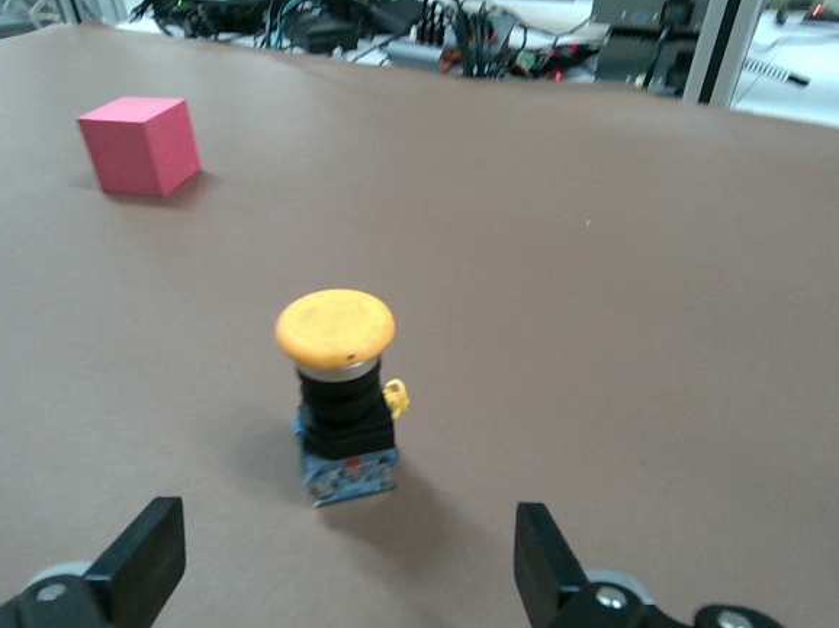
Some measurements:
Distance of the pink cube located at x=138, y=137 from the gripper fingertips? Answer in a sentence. The distance from the fingertips to the pink cube located at x=138, y=137 is 14.2 in.
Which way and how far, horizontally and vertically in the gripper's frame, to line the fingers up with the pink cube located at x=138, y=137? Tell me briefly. Go 6.8 in to the left and 6.9 in up.
